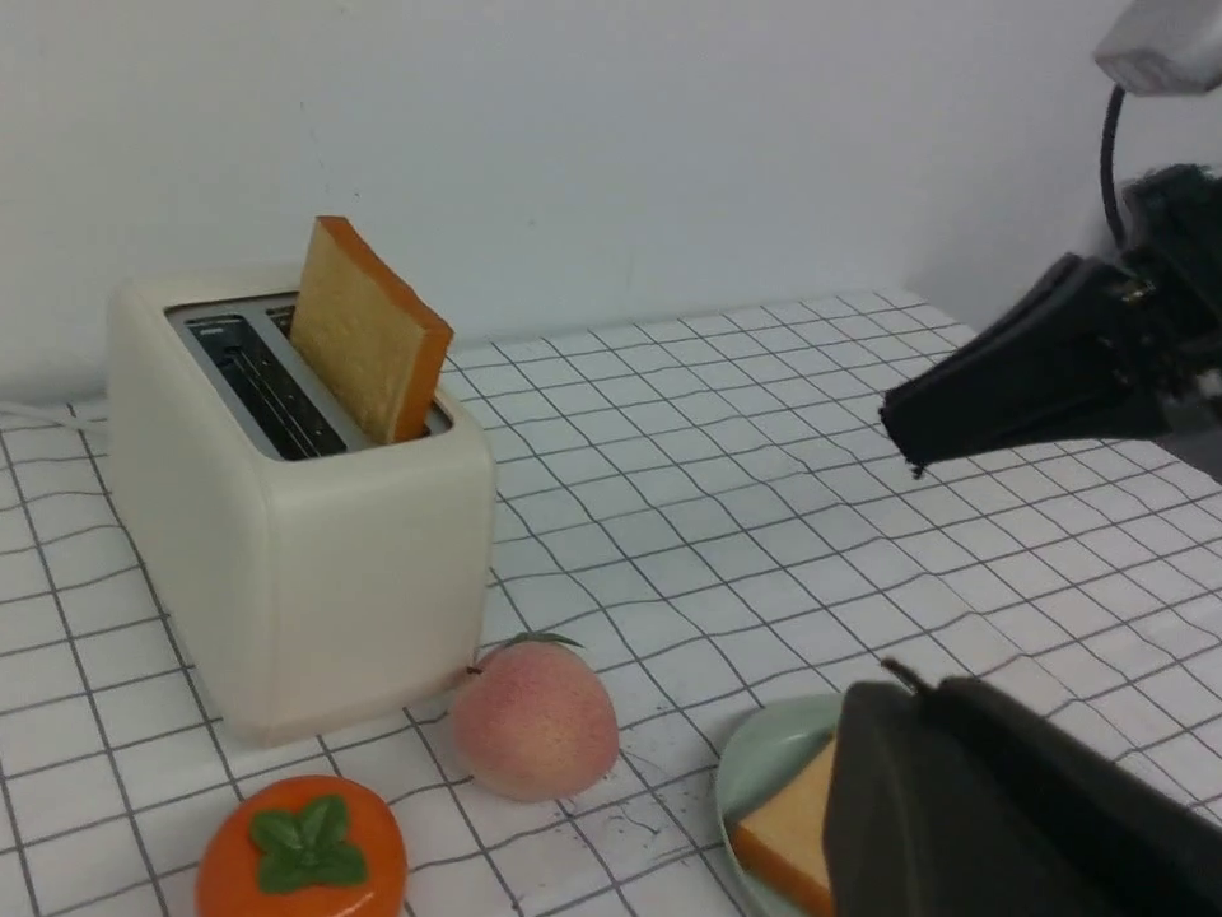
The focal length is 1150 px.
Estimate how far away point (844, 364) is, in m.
1.059
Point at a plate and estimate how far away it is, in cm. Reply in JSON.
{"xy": [777, 740], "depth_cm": 63.7}
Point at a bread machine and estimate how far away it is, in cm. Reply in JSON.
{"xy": [307, 530], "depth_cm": 47.4}
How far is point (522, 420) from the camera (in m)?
0.897
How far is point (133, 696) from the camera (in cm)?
58.6
